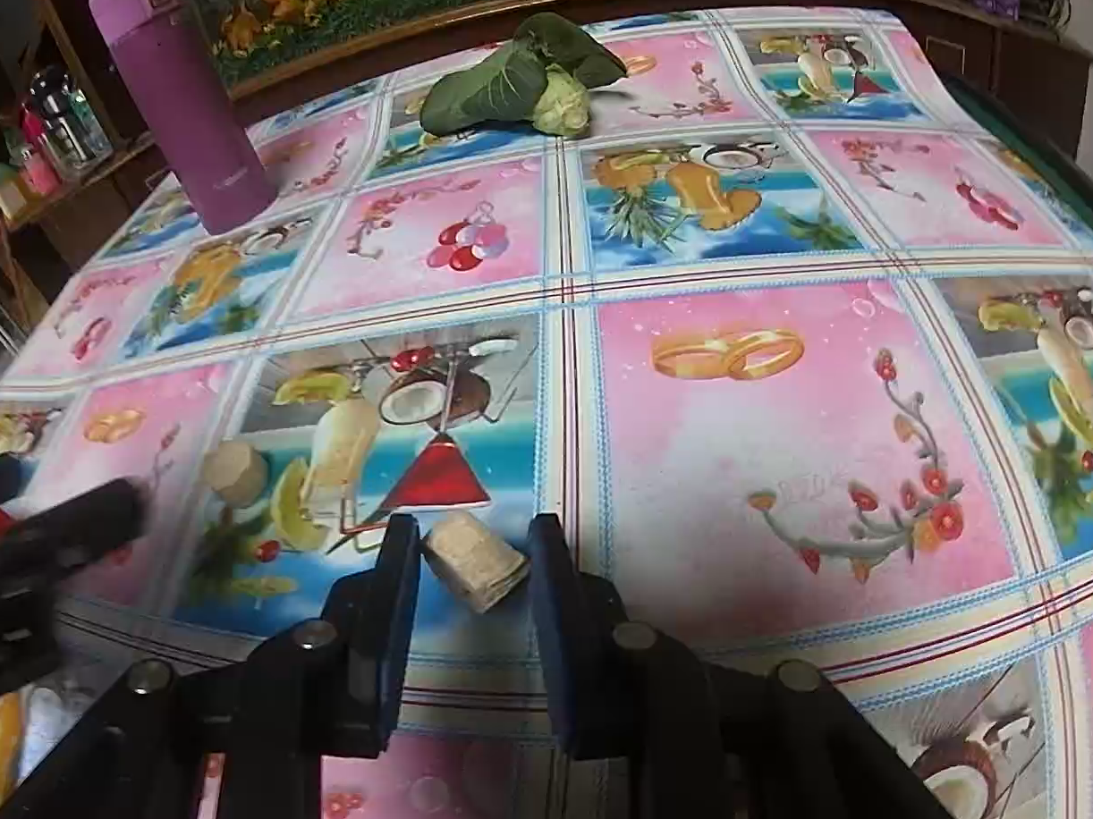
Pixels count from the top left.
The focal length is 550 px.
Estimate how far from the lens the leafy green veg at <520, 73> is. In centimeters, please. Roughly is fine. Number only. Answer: 30
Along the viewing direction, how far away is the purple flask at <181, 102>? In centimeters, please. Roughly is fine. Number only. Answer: 30
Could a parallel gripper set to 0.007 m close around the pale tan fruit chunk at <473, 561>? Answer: no
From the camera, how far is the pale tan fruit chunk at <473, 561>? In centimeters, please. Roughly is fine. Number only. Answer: 12
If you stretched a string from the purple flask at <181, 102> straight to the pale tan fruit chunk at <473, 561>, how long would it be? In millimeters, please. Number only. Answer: 357
